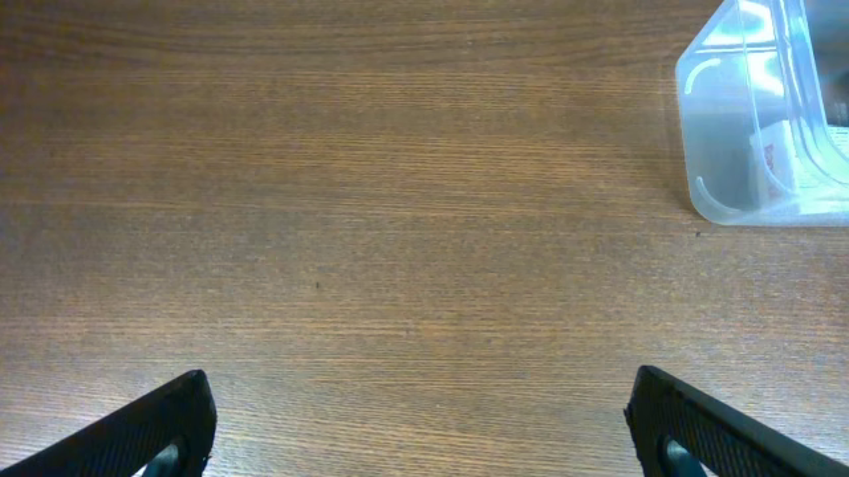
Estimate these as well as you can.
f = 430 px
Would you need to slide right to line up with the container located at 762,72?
yes

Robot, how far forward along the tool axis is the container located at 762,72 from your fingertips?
12.0 cm

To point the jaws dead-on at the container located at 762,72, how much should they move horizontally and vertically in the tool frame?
14.1 cm to the right and 5.7 cm up

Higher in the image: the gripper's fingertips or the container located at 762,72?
the container located at 762,72

